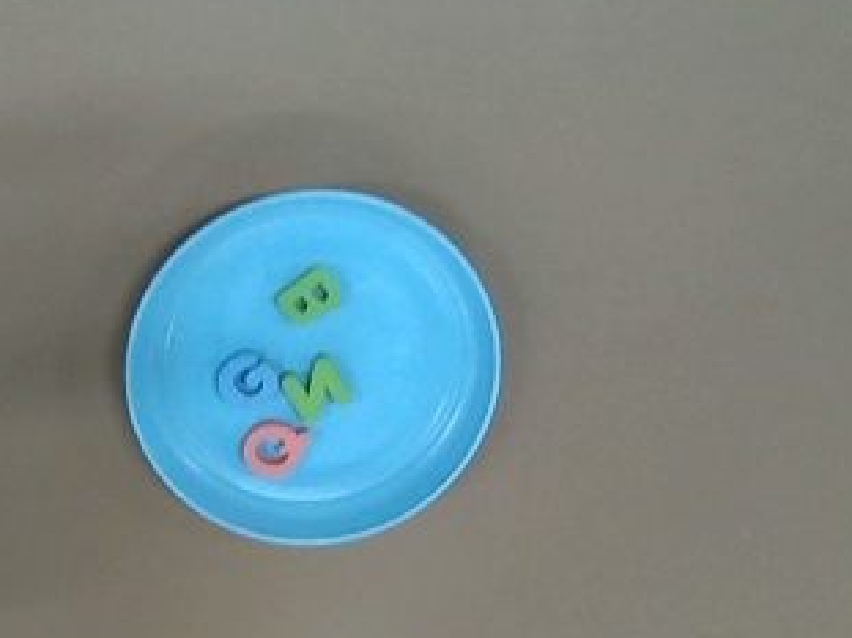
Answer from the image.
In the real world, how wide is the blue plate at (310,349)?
Approx. 195 mm

